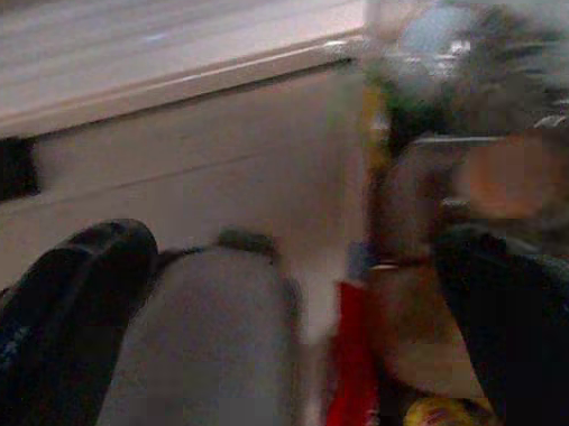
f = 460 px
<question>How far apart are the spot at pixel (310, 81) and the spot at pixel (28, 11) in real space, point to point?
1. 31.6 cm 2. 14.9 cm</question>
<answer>1</answer>
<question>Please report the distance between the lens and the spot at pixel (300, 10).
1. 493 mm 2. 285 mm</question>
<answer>1</answer>
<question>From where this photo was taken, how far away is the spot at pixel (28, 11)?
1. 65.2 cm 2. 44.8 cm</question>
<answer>2</answer>
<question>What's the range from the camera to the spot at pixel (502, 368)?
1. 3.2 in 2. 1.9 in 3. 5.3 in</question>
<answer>1</answer>
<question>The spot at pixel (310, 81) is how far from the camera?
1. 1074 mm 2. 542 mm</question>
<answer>2</answer>
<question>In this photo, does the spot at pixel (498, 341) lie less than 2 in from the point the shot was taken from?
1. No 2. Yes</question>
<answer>1</answer>
